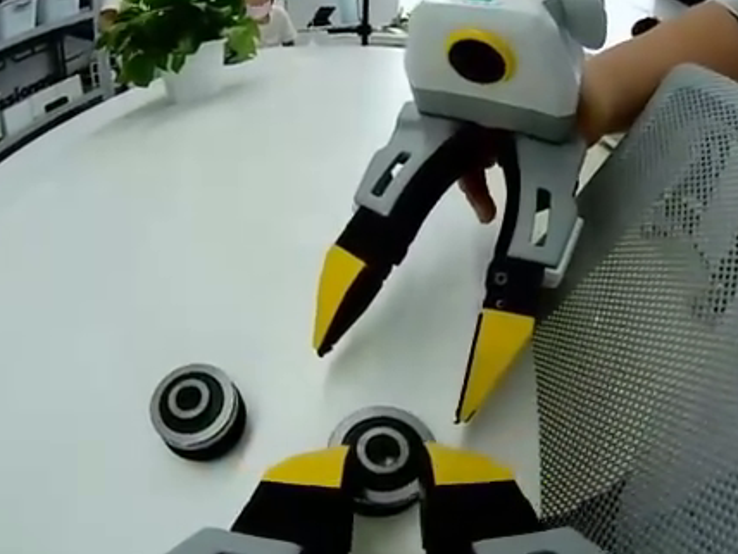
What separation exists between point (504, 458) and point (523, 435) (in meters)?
0.01

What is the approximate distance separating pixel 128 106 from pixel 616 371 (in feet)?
3.50

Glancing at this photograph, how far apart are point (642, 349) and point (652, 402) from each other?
3.0 centimetres

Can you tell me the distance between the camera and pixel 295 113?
20.27 inches

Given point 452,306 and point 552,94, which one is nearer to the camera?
point 552,94

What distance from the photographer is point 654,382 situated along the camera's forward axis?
0.13 meters

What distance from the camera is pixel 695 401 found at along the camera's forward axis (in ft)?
0.34

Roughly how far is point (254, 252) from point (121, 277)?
0.344ft

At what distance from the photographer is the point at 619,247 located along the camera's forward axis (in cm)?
18.2

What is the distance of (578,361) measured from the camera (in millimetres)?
183

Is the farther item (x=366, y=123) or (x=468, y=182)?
(x=366, y=123)

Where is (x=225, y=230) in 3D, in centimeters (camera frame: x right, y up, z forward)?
(-11.1, 3.6, 26.6)

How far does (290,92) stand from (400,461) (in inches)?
27.44

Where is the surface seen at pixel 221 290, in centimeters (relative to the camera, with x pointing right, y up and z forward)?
(-9.2, -0.8, 21.4)

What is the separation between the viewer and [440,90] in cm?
14.2

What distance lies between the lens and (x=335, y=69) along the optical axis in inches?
34.56

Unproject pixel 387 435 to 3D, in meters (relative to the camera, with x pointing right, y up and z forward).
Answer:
(0.006, -0.059, 0.128)

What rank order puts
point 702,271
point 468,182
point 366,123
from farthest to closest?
point 366,123 > point 468,182 > point 702,271

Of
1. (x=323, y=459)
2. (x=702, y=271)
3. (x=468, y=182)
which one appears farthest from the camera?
(x=468, y=182)

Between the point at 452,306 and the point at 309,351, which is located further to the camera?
the point at 452,306

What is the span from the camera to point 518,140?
0.487ft

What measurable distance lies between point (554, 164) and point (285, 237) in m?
0.18

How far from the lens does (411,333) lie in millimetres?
193
